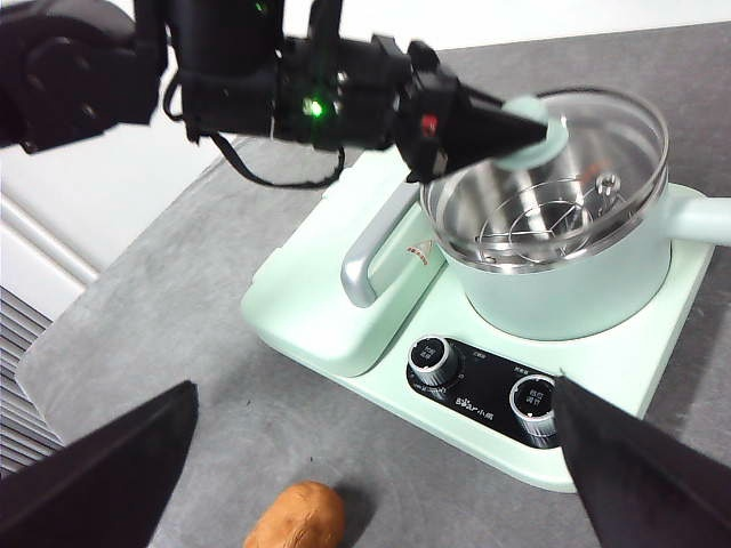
Input: If this camera image were flipped horizontally once, which side of the lid would the potato be on: left or right?
Output: Right
Input: Sweeping your eyes across this photo in one direction, from which side, right or left, should you start so that the potato is seen before the open steamer?
Output: Left
Input: Answer false or true: in the wrist camera view, the gripper is to the right of the lid.
Output: False
Input: Printing this photo line by line beginning at the top, would the open steamer start printing later than the lid?
Output: Yes
Input: If y counts upward from the bottom of the image, does min(y of the potato, y of the open steamer) equal the y of the potato?
Output: Yes
